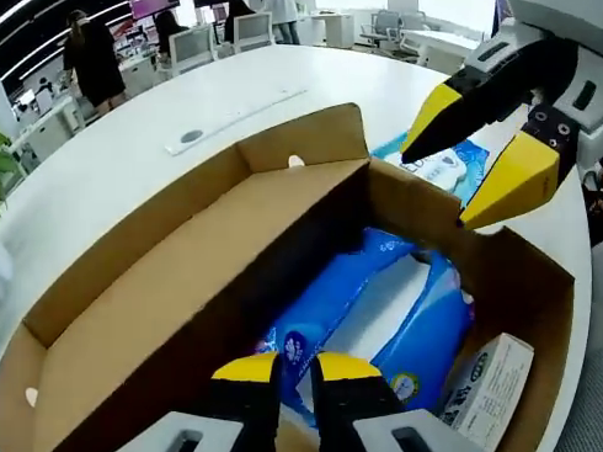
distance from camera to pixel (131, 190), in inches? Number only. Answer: 12.3
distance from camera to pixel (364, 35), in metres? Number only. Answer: 3.545
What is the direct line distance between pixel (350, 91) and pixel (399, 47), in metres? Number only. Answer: 4.204
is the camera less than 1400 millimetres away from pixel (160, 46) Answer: No
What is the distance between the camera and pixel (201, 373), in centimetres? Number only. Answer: 10.6
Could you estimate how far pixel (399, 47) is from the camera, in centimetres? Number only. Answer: 332.5
